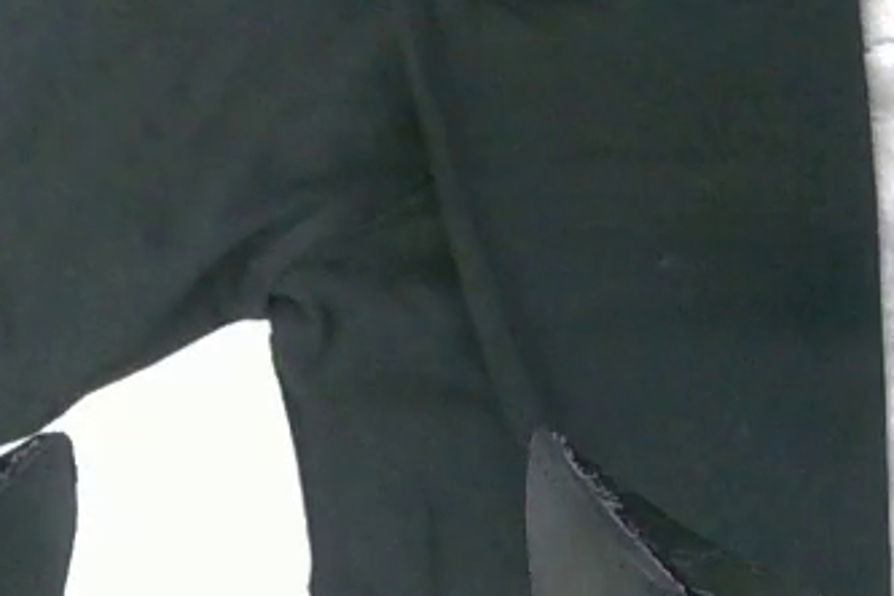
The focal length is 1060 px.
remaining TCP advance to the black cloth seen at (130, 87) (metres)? 0.113 metres.
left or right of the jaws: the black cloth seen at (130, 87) Left.
